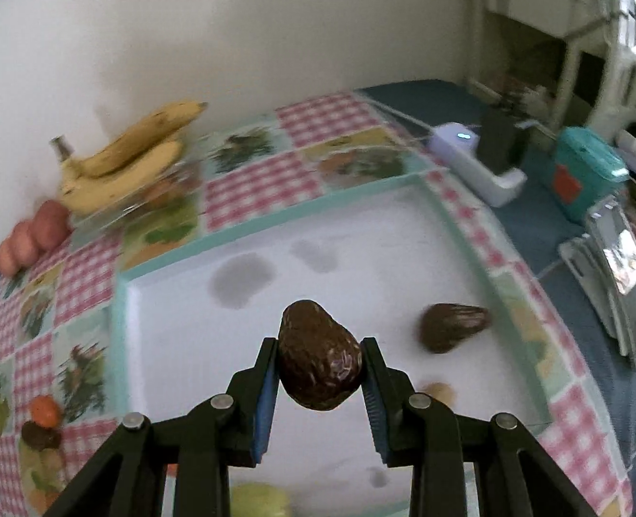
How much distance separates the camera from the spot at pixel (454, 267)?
221 mm
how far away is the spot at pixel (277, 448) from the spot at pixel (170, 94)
449 mm
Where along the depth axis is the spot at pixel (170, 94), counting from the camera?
343 mm
